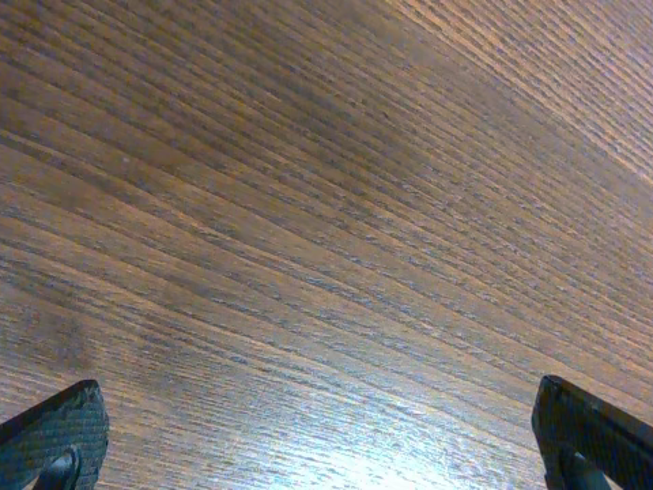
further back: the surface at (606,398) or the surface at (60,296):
the surface at (606,398)
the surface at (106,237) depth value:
10.4 cm
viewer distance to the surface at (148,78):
10.3 cm
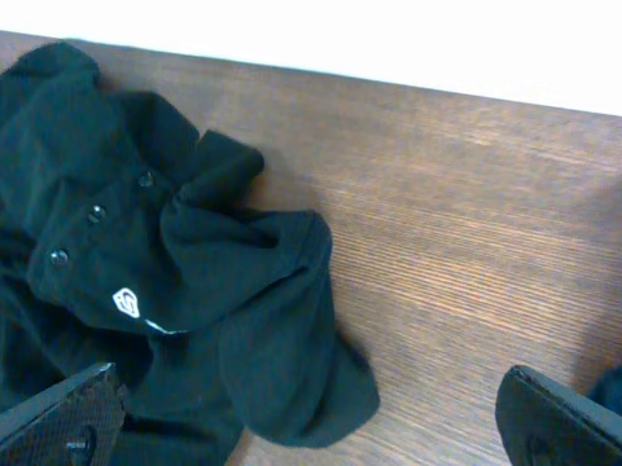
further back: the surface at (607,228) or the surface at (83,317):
the surface at (83,317)
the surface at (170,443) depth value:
28.1 cm
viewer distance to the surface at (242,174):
31.1 cm
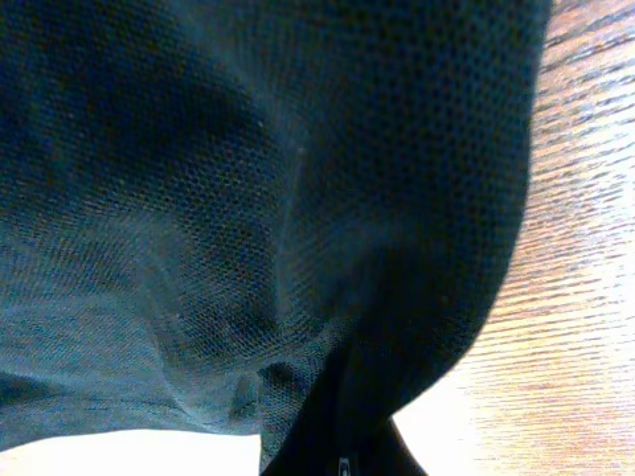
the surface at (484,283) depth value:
7.2 cm
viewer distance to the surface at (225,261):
8.2 cm
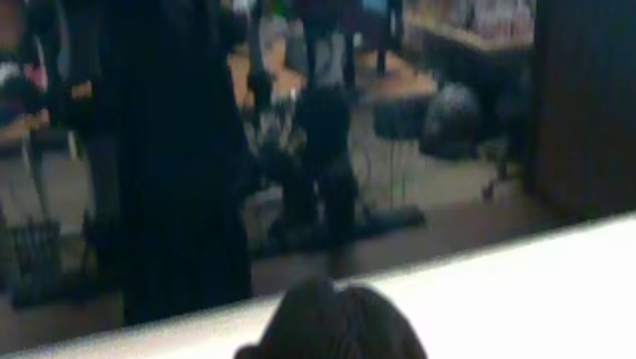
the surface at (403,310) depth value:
55.4 cm
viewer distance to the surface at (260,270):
56.6 cm
